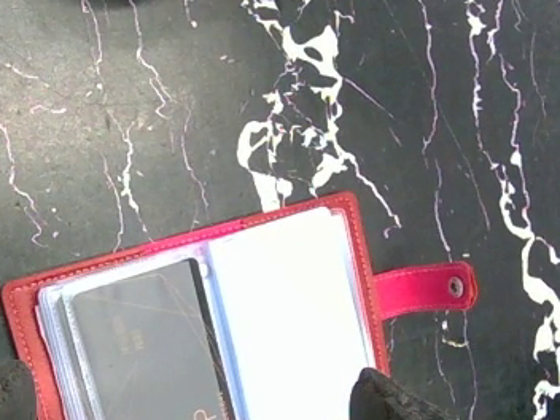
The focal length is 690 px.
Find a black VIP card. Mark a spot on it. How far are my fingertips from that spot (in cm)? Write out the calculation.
Where the fingertips would meet: at (189, 381), depth ≈ 14.9 cm
Black VIP card: at (140, 317), depth ≈ 26.3 cm
Forward = object depth - fingertip depth = 26.3 - 14.9 = 11.4 cm
Right of the fingertips ≈ -2.1 cm
Down from the fingertips ≈ -1.1 cm
Total distance = √(forward² + right² + down²) = √(11.4² + (-2.1)² + (-1.1)²) = 11.6 cm
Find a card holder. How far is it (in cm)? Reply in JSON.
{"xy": [196, 339], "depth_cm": 27.5}
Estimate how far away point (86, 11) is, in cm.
26.0
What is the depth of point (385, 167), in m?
0.318
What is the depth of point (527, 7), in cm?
34.2
